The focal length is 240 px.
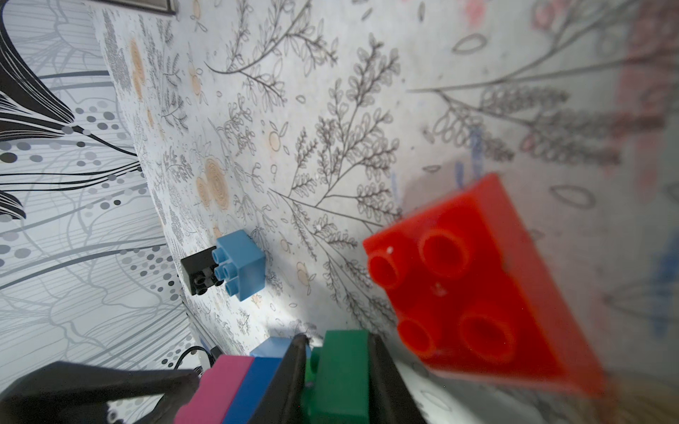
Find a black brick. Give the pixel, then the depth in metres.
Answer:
(200, 269), 0.215 metres

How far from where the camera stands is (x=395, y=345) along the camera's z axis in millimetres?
97

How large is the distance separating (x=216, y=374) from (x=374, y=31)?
0.457ft

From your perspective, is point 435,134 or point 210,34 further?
point 210,34

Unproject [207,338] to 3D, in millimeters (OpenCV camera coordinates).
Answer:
(-233, 214, 432)

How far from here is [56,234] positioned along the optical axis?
403 mm

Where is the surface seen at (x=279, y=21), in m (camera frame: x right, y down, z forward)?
(-0.022, -0.069, 0.092)

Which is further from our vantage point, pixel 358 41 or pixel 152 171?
pixel 152 171

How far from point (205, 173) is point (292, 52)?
0.471ft

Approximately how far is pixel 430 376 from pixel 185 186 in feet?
0.887

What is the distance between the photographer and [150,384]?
0.392ft

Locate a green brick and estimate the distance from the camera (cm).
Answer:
[342, 375], 7.6 cm

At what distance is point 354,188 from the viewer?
89mm

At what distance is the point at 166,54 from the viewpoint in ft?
0.606

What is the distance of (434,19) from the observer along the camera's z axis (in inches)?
2.22

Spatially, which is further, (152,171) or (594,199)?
(152,171)

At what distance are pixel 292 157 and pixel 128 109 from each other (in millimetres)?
395

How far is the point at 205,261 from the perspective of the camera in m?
0.223

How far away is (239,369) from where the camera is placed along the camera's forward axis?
0.109 metres
